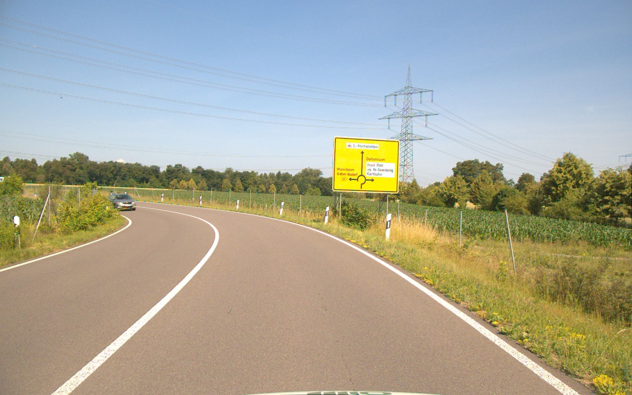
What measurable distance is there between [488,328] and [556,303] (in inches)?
113

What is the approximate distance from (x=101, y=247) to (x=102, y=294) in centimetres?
906

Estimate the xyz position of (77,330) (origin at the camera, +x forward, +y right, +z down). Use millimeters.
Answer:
(6161, -2825, 1503)

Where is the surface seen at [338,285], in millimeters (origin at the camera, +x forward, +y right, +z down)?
(9244, 306, 1514)

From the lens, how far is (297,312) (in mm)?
7062

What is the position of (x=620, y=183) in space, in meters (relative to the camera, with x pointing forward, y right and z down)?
(49.63, 27.98, -0.95)

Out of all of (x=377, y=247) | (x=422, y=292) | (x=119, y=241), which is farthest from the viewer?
(x=119, y=241)

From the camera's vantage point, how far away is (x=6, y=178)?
210 feet

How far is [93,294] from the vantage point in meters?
8.42

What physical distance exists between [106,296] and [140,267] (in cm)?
339

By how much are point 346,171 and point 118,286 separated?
18.4 metres

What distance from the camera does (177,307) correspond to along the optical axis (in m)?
7.35

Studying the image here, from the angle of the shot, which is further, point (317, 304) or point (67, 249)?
point (67, 249)

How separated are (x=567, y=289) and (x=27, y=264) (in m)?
11.6

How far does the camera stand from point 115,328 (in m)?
6.30

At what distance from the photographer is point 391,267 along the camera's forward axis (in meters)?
11.5

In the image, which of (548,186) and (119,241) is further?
(548,186)

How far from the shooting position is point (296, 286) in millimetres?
9184

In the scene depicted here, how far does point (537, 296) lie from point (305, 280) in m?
4.16

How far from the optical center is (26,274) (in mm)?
10728

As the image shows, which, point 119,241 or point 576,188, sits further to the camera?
point 576,188

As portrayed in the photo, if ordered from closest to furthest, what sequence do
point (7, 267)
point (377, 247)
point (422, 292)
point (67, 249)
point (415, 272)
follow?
point (422, 292) < point (415, 272) < point (7, 267) < point (377, 247) < point (67, 249)

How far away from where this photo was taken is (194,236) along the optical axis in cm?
2045
